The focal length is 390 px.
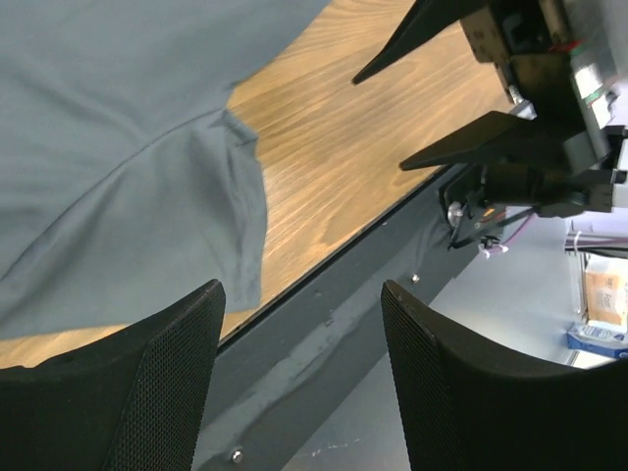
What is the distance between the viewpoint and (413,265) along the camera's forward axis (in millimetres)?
415

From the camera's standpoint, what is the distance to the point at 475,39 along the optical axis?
0.758ft

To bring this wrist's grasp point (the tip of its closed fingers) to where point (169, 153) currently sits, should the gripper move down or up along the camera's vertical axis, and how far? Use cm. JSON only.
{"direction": "up", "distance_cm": 7.3}

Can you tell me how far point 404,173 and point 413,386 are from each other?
318mm

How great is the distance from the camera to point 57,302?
206 mm

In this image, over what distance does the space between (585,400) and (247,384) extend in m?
0.281

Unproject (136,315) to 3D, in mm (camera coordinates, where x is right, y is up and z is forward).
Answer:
(-110, -46, 234)

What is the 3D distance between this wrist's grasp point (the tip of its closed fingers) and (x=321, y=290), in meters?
0.188

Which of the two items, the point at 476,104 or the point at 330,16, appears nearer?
the point at 330,16

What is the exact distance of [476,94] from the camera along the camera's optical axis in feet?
1.553

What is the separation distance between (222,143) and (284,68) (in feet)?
0.260

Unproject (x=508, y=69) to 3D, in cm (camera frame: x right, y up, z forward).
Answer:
(10.8, 9.6, 21.5)

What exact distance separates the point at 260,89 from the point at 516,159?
0.579 ft

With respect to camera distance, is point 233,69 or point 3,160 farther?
point 233,69

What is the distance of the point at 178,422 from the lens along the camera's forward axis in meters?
0.101

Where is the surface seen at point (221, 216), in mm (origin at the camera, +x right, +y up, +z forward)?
(-65, 16, 264)

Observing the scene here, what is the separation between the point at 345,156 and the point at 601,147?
19.0 centimetres

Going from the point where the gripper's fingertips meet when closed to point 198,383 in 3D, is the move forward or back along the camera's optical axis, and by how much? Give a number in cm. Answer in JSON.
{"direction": "back", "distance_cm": 3.1}

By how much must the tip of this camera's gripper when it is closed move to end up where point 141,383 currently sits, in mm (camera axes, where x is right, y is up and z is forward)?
(-31, -12, -68)

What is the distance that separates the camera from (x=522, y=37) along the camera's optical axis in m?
0.197

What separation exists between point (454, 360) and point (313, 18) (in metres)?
0.302

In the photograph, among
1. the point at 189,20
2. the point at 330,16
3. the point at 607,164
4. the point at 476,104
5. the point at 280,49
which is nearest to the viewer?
the point at 189,20

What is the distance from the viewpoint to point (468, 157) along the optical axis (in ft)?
0.798

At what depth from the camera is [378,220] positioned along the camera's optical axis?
14.84 inches

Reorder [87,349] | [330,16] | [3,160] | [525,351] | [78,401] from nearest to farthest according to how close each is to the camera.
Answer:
[78,401] → [87,349] → [3,160] → [330,16] → [525,351]

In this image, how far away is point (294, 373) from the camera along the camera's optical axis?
322 mm

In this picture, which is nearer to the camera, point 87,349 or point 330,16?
point 87,349
